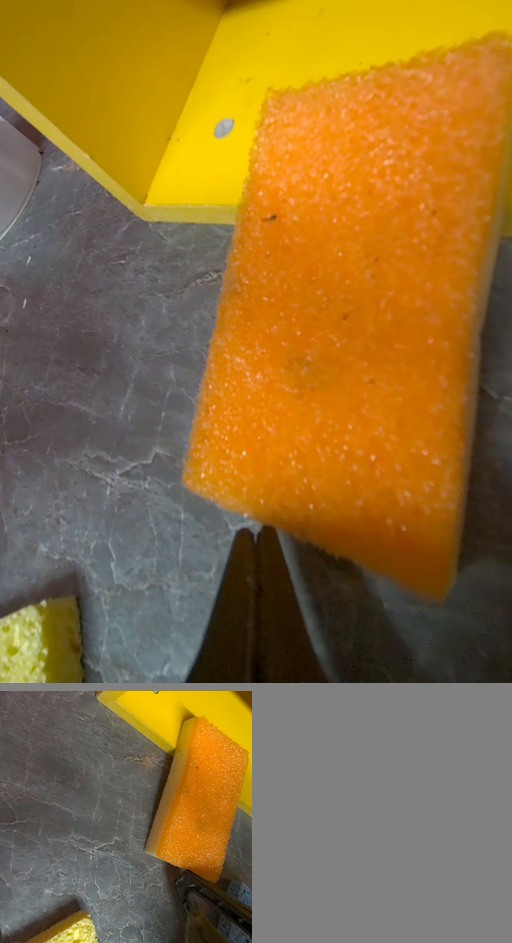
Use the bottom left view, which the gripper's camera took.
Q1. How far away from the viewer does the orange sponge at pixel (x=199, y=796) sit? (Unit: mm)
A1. 217mm

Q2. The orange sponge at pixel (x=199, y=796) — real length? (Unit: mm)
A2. 119mm

